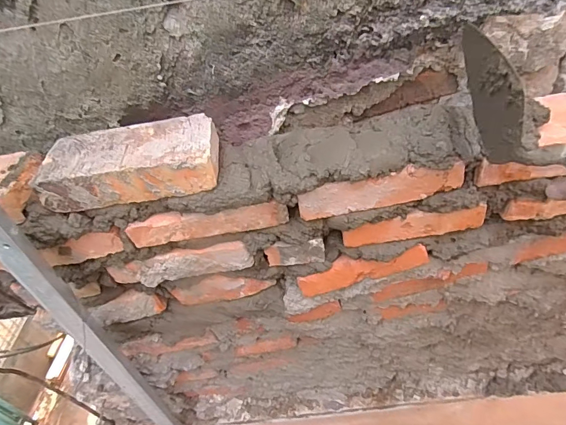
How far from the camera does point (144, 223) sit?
41.7cm

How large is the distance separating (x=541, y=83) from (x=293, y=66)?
30.7cm

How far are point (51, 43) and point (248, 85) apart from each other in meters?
0.225

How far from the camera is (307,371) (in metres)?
0.704

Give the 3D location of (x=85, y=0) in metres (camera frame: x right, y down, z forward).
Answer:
(-0.207, -0.222, 0.392)

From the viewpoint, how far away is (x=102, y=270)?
475 millimetres

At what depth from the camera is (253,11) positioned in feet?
1.339

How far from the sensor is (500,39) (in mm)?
424

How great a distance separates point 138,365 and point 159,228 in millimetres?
292

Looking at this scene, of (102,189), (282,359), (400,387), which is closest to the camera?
(102,189)

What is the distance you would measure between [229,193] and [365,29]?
0.237m

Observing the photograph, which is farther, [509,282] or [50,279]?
[509,282]

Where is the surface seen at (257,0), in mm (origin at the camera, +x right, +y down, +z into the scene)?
(-28, -226, 402)

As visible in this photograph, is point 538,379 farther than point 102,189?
Yes

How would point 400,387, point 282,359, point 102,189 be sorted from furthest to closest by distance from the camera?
point 400,387, point 282,359, point 102,189

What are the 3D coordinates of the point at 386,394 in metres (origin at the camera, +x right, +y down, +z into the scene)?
(0.200, 0.352, 0.757)

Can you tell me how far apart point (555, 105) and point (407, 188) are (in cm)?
18.2

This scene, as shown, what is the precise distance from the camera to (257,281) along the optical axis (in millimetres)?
512

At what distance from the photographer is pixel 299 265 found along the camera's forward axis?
486 millimetres

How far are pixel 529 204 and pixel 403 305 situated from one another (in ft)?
0.717

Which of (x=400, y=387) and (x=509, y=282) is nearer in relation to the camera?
(x=509, y=282)

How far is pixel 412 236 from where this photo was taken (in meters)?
0.455

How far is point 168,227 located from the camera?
425mm
